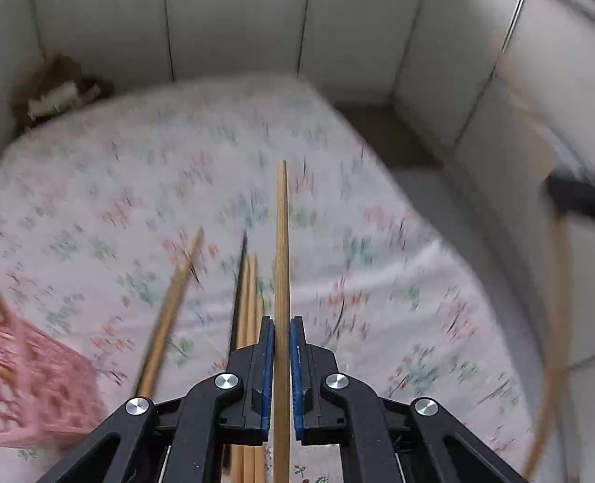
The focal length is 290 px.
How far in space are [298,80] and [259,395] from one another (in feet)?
1.586

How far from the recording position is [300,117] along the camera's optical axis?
1.219 feet

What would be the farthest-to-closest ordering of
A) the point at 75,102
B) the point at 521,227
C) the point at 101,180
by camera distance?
the point at 521,227
the point at 75,102
the point at 101,180

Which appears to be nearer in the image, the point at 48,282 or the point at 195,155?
the point at 48,282

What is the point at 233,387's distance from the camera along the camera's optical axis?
0.234 ft

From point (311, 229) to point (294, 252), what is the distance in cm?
3.1

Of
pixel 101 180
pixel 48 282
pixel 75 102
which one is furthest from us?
pixel 75 102

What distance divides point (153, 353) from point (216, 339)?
0.167 ft

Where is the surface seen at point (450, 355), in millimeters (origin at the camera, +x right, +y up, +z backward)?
(134, -97, -210)

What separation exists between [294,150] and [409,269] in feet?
0.616

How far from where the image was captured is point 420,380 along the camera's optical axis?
0.645 feet

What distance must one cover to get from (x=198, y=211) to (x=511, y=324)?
77.1cm

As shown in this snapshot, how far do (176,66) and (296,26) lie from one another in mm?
374

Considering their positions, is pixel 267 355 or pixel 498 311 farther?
pixel 498 311

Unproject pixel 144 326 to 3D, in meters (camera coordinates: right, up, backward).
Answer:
(-0.121, -0.066, -0.197)

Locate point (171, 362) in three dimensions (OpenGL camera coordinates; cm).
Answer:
(-9.3, -8.9, -18.6)

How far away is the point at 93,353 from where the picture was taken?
0.175 m

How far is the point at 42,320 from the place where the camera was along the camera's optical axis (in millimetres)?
177

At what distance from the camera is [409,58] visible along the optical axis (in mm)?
834

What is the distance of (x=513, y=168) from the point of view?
57.4 cm

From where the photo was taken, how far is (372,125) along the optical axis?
3.135 feet

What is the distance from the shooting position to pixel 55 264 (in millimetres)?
209
